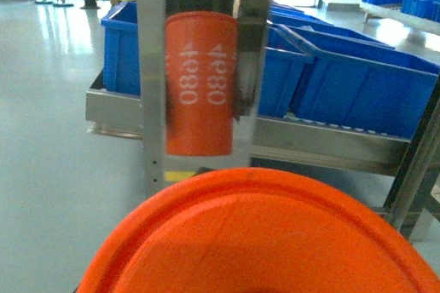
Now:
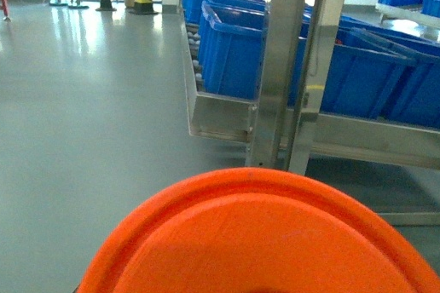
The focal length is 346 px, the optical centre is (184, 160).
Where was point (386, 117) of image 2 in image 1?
[295, 116]
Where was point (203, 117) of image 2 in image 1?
[96, 114]
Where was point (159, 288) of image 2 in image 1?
moved
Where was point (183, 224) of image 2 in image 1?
moved
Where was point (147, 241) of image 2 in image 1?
moved
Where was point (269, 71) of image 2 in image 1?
[146, 67]
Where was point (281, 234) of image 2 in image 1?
moved
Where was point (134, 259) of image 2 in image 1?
moved
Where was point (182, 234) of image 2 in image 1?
moved
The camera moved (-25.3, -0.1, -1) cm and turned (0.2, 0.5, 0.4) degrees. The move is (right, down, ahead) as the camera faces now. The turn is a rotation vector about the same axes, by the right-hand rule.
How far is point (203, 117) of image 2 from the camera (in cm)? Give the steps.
Match in image 1: (96, 114)
Lens distortion: small
Without the rotation = (96, 114) rotated by (-0.2, -0.5, -0.4) degrees = (93, 116)
Shift in x = 93 - 203 = -110 px
Pixels from centre = 93 - 184 = -91 px
Depth = (focal length * move right - pixels from centre * move ahead) / shift = (346 * (-25.3) - (-91) * (-1)) / (-110) = (-8753.8 - 91) / (-110) = -8844.8 / (-110) = 80.4 cm
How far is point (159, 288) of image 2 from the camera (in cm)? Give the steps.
Match in image 1: it moved, so can't triangulate
Estimated depth: about 7.9 cm
